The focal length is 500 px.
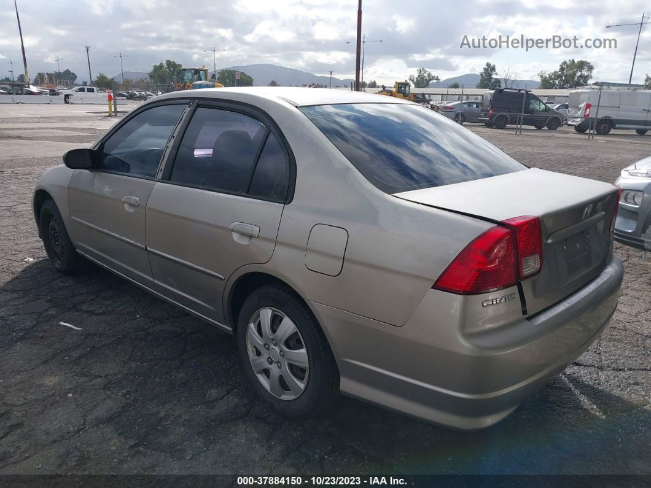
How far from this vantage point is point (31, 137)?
15.3 m

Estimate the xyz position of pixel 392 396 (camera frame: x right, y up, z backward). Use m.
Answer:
(0.28, -0.64, -2.11)

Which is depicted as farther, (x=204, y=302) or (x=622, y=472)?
(x=204, y=302)

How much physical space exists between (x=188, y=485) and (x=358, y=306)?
106cm

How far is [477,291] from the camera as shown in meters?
1.87

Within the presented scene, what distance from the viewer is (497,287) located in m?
1.91

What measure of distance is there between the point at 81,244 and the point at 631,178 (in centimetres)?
482

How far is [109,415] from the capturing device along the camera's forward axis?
103 inches

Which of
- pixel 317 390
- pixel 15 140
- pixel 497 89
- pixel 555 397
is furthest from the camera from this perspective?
pixel 497 89

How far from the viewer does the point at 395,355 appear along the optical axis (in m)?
2.04

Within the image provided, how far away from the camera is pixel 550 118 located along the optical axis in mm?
27093

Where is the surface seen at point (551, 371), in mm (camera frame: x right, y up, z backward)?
(955, -538, -2137)

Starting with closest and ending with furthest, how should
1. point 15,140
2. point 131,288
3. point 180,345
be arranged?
point 180,345 < point 131,288 < point 15,140

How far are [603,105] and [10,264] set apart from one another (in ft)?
89.2

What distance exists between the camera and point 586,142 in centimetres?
2006

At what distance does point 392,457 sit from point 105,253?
8.47 feet

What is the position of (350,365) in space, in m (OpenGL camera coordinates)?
(0.11, -0.53, -2.22)

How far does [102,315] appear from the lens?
378 centimetres

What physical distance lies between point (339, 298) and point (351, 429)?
2.60ft

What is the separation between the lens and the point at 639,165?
492 centimetres

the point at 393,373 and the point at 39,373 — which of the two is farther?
the point at 39,373

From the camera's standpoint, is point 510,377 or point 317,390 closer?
point 510,377

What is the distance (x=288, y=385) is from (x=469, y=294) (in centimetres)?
110
